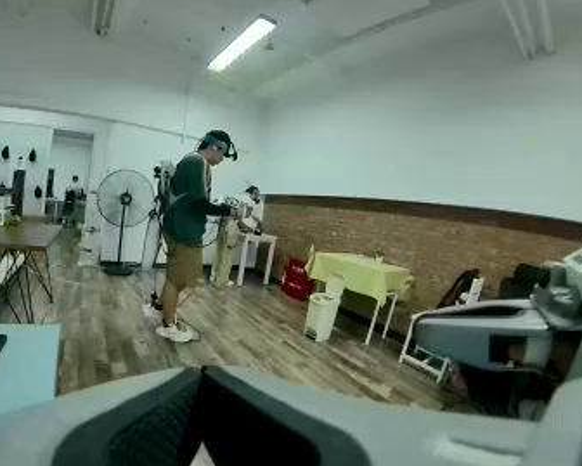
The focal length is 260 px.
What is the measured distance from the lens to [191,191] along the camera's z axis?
1495mm

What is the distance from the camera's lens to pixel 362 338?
2603 millimetres

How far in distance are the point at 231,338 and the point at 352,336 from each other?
1259mm

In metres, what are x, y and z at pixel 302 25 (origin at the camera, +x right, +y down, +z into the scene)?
(0.274, -2.312, 2.587)

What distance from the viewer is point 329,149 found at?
3461 millimetres

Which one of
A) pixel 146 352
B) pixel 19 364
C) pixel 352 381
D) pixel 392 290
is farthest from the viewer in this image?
pixel 392 290

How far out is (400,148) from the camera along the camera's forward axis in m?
2.828

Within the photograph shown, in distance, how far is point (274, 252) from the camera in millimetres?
4057

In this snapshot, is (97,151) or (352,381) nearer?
(352,381)

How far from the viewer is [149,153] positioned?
3.176 m

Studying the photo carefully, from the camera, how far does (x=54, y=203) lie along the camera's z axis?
3571 millimetres

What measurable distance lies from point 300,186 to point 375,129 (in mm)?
1250

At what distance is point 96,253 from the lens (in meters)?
2.886

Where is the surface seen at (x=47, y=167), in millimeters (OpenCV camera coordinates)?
(-4321, -1307, 3316)

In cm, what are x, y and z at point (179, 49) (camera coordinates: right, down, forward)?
(-142.7, -271.6, 309.4)

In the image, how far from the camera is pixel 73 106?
7.752ft

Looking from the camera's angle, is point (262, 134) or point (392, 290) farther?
point (262, 134)

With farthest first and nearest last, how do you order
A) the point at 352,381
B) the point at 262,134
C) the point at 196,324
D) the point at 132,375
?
1. the point at 262,134
2. the point at 196,324
3. the point at 352,381
4. the point at 132,375

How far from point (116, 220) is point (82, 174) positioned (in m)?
2.392

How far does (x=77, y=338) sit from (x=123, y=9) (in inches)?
140.82

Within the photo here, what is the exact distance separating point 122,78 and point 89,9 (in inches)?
41.42

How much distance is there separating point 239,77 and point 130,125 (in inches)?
76.85
